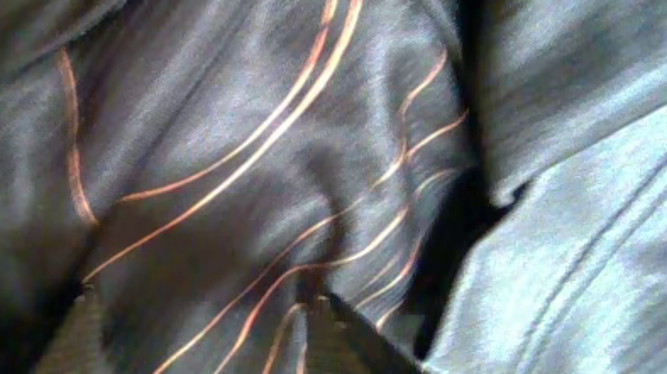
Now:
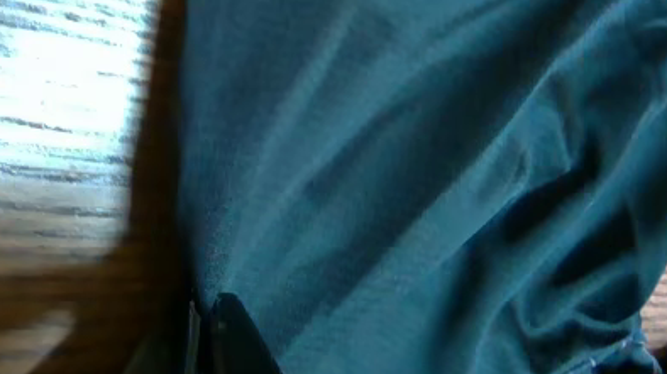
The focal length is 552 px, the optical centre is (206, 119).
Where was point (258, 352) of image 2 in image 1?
on the gripper
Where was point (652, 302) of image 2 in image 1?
out of view
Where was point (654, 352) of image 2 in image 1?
out of view
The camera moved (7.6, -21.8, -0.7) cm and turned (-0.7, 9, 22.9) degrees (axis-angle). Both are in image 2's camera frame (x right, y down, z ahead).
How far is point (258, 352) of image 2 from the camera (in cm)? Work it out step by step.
Match in image 1: it moves with the camera, so can't triangulate
Depth by eye ≈ 6.9 cm
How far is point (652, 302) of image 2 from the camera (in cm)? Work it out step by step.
Match in image 1: out of view, so can't triangulate
Depth by eye ≈ 19.8 cm
